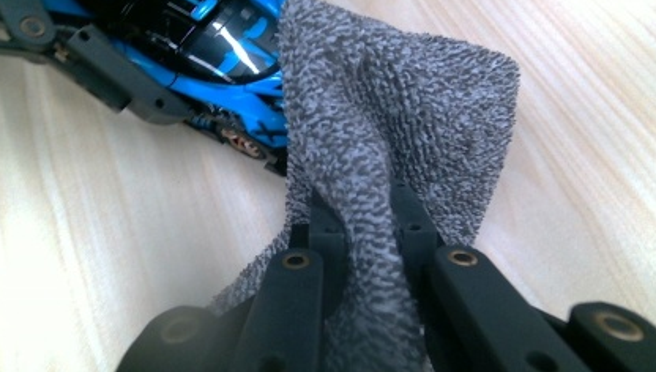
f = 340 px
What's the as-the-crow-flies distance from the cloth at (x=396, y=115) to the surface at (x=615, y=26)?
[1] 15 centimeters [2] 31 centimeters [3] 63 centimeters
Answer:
1
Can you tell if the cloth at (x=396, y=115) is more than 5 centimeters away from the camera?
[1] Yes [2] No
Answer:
1
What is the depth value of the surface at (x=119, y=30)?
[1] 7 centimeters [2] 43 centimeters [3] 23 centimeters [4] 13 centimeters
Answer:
4
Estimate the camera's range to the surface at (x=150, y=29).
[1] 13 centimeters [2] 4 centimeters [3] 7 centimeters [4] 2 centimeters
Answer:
1
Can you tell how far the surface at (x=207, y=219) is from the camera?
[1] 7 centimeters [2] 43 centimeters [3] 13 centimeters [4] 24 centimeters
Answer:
3
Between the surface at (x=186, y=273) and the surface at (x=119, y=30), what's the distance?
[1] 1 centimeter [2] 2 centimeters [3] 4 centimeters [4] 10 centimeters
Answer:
4
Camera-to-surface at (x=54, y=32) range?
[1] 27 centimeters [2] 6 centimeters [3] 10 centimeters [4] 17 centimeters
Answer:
3
